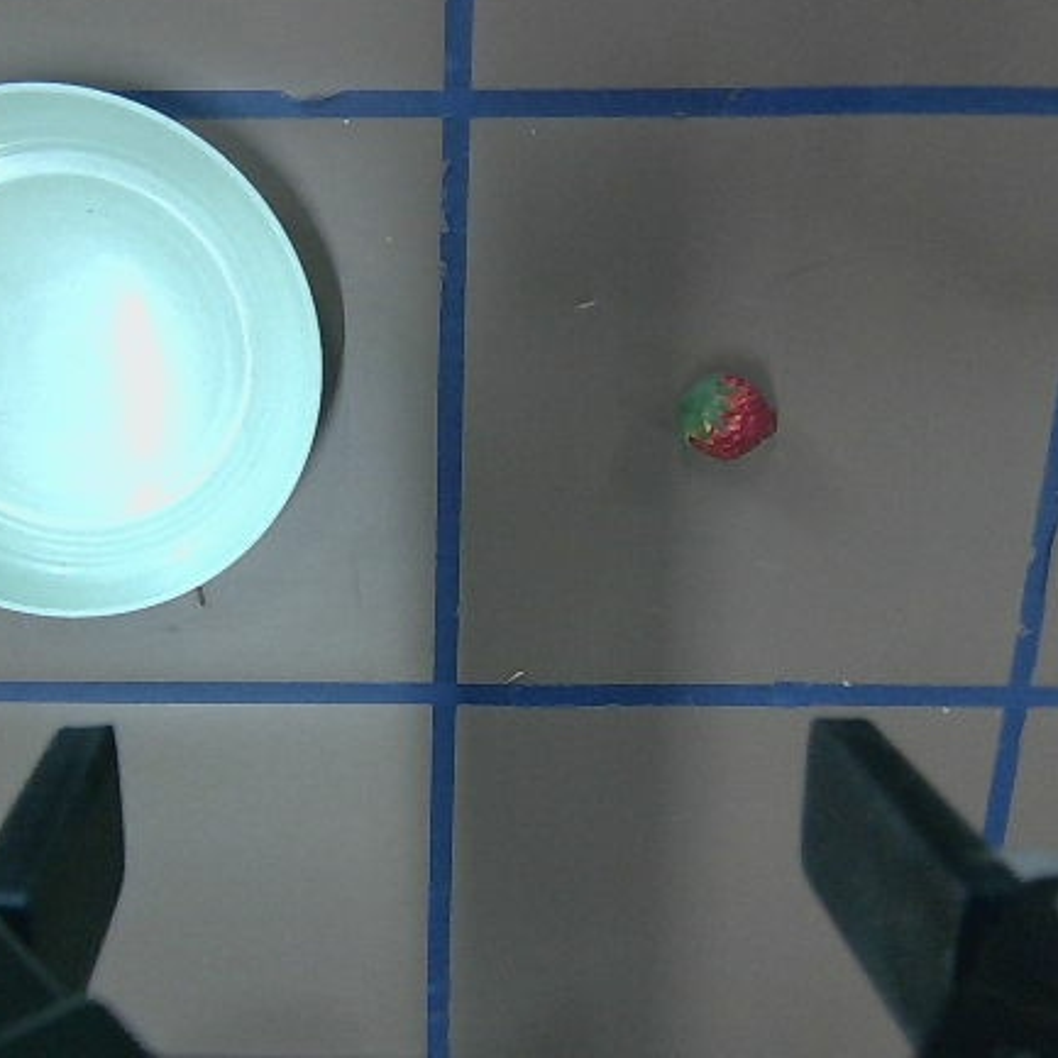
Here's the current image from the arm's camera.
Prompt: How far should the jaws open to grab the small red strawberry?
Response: Approx. 31 millimetres

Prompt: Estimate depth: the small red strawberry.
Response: Approx. 418 millimetres

